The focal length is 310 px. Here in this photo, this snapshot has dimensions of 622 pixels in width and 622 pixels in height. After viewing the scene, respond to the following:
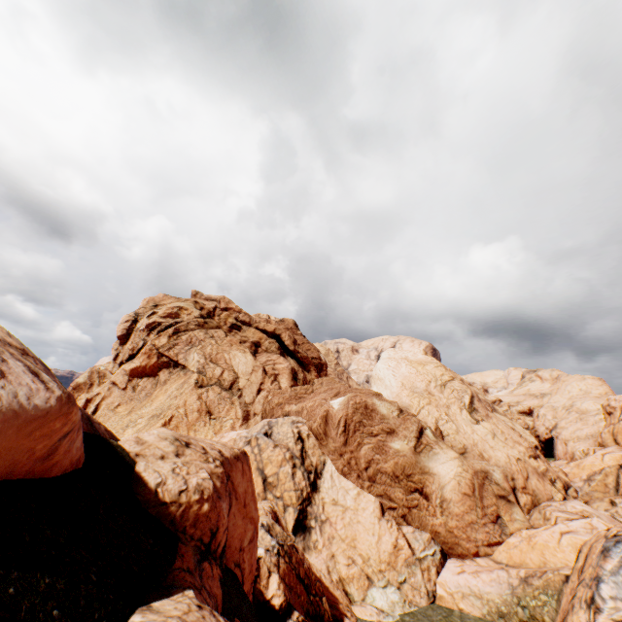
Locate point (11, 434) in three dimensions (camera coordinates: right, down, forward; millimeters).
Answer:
(-3583, 1481, 3717)

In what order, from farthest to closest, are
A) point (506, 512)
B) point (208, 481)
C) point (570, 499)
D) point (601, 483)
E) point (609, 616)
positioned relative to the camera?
point (601, 483) > point (570, 499) > point (506, 512) > point (609, 616) > point (208, 481)

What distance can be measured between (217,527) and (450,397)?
3306 cm

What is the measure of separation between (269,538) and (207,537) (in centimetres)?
1198

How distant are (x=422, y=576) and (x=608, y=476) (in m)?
31.8

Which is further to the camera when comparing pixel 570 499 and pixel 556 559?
pixel 570 499

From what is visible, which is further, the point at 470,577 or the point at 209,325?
the point at 209,325

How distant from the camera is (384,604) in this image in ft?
63.6

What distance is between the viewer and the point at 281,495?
80.8ft

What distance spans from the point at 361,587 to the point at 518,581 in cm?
961

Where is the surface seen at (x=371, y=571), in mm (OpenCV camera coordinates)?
(4132, 17751, 21156)

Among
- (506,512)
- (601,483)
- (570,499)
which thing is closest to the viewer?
(506,512)

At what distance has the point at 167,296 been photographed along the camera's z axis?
1845 inches

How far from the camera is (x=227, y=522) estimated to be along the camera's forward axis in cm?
761

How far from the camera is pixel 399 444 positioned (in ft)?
90.1

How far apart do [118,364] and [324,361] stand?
3178cm

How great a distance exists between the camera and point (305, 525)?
23.8 m

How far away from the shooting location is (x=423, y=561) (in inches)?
872

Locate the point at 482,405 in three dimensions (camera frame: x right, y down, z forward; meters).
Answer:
(19.06, 10.53, 34.56)

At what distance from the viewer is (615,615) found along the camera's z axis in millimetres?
11094

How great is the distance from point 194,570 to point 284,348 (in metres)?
44.4

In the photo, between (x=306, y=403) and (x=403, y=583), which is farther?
(x=306, y=403)

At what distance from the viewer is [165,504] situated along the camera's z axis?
6031 mm
